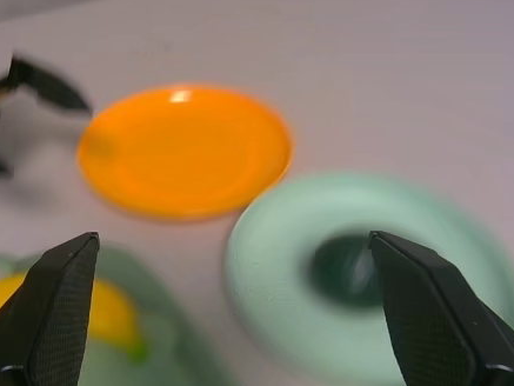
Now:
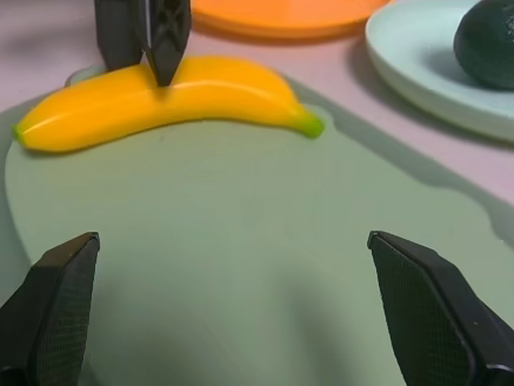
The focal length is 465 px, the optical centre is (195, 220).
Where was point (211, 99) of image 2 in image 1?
hidden
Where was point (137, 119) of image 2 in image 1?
hidden
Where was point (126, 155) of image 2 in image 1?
hidden
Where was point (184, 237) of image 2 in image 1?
out of view
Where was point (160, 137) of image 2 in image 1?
hidden
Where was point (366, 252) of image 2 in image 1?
out of view
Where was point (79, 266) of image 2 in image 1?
on the gripper
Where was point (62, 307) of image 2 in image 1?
on the gripper
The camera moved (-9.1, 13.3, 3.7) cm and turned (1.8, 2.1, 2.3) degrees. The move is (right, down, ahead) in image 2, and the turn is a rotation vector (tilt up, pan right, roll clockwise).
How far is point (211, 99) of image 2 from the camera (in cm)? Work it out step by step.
Same point in image 1: hidden, so can't triangulate
Depth ≈ 25.9 cm
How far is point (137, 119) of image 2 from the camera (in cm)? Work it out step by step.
Same point in image 1: hidden, so can't triangulate
Depth ≈ 25.2 cm
